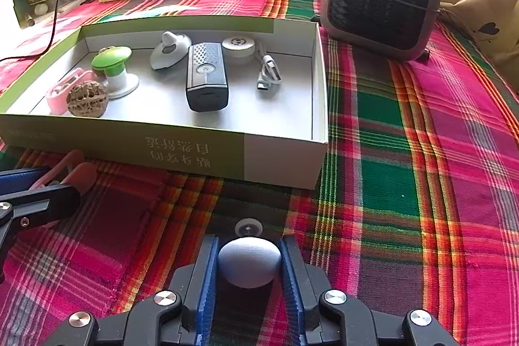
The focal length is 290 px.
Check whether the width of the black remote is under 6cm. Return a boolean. true
